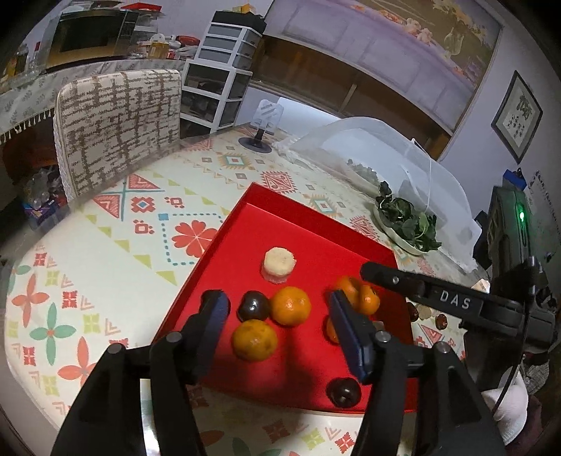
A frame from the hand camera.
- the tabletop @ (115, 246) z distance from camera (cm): 17
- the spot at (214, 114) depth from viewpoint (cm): 119
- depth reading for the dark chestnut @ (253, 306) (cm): 16
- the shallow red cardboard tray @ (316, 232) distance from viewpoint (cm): 30
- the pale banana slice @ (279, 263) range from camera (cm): 21
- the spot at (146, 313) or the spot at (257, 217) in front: spot at (146, 313)
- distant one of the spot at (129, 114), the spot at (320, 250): spot at (129, 114)
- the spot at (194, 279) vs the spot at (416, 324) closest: spot at (194, 279)
